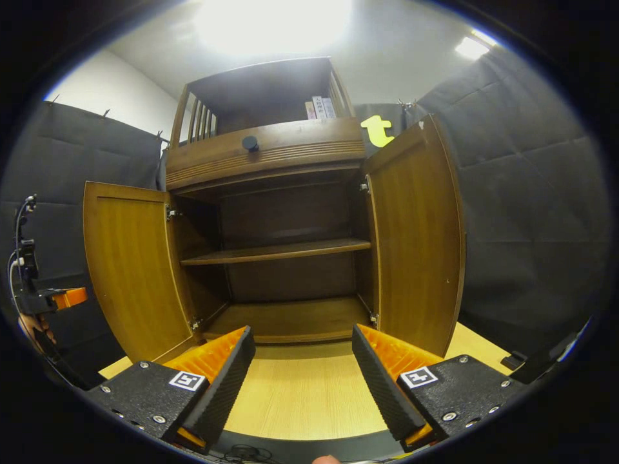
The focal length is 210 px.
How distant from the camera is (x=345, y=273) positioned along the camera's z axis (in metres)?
0.846

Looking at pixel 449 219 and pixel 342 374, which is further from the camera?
pixel 342 374

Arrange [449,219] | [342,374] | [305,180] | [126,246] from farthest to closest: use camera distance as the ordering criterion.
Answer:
[305,180] → [342,374] → [126,246] → [449,219]

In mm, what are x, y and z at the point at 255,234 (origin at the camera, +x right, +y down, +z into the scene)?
(-221, 10, 820)

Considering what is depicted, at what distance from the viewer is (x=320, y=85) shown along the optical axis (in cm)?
66.1

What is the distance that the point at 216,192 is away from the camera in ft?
1.990

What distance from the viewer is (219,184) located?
19.13 inches

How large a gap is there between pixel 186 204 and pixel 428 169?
63.6cm

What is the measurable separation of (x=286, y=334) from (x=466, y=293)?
0.798 m

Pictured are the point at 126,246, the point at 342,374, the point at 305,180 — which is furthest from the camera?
the point at 305,180

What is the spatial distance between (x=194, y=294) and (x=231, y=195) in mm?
450

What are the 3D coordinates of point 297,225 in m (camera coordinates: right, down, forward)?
(-0.047, -0.031, 0.820)

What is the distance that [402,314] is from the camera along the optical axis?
368mm

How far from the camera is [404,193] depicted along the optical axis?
333 mm

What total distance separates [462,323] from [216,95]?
1.591m

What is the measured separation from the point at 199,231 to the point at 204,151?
0.997 feet

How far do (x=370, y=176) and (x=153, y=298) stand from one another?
2.081 ft

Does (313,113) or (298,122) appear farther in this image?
(313,113)

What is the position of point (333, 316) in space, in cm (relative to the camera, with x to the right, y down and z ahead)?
(8.1, 32.0, 63.6)

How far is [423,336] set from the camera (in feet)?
0.908

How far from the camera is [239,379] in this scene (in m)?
0.092

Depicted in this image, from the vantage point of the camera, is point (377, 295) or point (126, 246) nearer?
point (126, 246)

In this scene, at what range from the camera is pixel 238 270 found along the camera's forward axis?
0.832 meters
